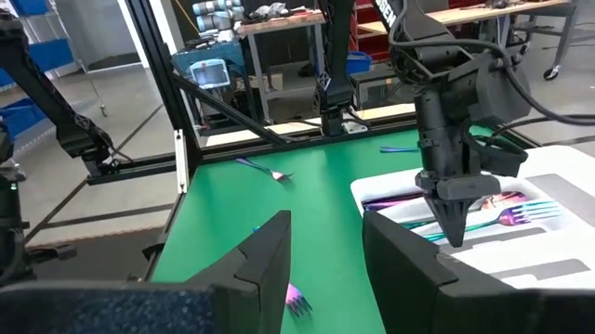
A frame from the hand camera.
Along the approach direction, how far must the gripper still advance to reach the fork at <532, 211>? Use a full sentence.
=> Counting only the direction the gripper points, the fork at <532, 211> is ahead of the jaw tips by 11.0in.
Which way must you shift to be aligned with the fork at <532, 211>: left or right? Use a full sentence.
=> To bring the tool in line with the fork at <532, 211>, nudge it right.
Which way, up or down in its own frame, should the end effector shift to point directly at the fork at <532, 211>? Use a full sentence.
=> In the gripper's own frame, pointing straight at the fork at <532, 211> requires the gripper to move down.
